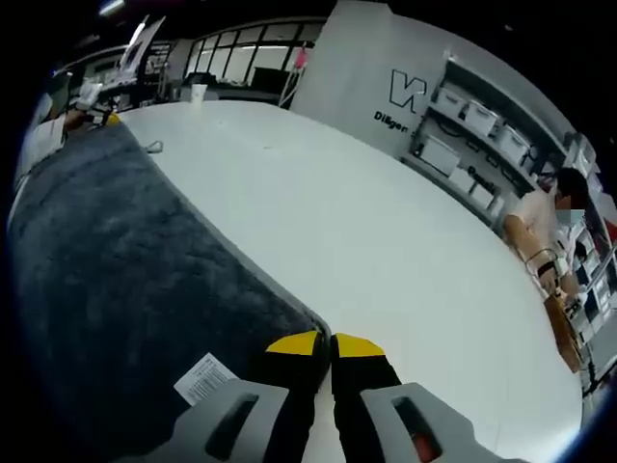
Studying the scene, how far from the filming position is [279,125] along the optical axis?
1.730ft

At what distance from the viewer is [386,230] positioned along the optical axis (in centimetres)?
25.4

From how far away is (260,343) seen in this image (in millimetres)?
102

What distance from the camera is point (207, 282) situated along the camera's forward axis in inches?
4.62

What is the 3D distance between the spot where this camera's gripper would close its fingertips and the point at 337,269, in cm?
5.4

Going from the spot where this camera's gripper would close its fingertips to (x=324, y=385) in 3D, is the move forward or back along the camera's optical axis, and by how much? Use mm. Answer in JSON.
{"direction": "back", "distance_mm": 33}

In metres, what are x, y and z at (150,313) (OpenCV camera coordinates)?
(-0.099, 0.043, 0.085)

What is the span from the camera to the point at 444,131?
1756 mm

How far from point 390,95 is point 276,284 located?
2.645 metres

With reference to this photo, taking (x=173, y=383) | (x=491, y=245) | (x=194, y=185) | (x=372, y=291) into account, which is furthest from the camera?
(x=491, y=245)

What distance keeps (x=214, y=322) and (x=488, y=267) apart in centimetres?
46.1

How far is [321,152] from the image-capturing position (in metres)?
0.423

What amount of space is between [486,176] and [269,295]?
8.615 ft

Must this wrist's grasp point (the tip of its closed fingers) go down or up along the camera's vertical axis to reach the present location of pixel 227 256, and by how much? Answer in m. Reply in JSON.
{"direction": "up", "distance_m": 0.044}

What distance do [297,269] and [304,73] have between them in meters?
3.038

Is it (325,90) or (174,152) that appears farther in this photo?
(325,90)

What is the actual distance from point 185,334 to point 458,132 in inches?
103.15

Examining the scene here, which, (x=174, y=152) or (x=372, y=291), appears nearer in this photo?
(x=372, y=291)

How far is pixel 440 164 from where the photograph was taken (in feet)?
5.489

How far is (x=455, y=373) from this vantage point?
120mm

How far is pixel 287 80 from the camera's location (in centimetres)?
207.4

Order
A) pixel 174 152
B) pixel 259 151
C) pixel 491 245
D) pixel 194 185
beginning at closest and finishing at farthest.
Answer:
pixel 194 185
pixel 174 152
pixel 259 151
pixel 491 245

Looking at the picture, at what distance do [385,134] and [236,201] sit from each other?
2475mm

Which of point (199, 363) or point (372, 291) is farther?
point (372, 291)

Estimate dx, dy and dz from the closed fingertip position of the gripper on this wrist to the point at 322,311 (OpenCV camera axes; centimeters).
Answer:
(-0.8, -0.6, 0.9)

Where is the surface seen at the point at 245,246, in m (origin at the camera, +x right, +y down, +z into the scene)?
(-0.058, 0.005, 0.156)

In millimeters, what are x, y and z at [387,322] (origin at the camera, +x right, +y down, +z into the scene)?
(54, 65, 145)
